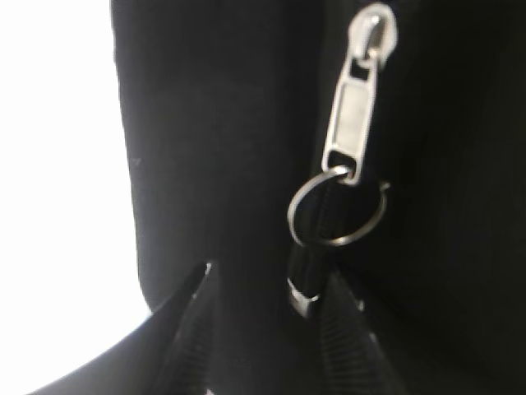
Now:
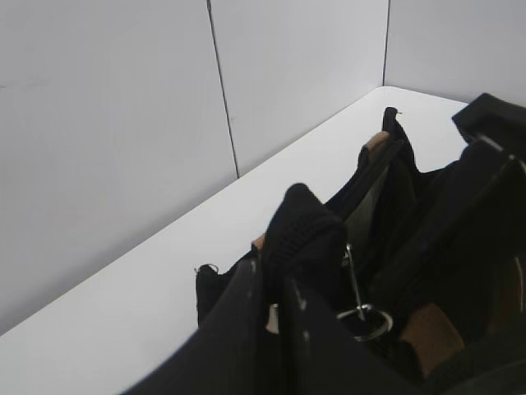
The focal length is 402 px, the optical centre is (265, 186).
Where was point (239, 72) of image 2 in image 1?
out of view
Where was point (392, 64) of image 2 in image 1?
out of view
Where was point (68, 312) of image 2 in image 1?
out of view
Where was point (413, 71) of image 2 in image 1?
out of view
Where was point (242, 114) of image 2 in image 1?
out of view
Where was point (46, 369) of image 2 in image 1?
out of view
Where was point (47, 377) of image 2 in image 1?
out of view
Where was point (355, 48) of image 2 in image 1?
out of view
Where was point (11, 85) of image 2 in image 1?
out of view
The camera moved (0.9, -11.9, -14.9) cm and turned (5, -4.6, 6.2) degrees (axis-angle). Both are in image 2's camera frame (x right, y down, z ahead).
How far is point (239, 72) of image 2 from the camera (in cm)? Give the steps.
Match in image 1: out of view, so can't triangulate
Estimated depth ≈ 56.1 cm
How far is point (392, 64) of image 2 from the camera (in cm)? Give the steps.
Match in image 1: out of view, so can't triangulate
Estimated depth ≈ 81.5 cm
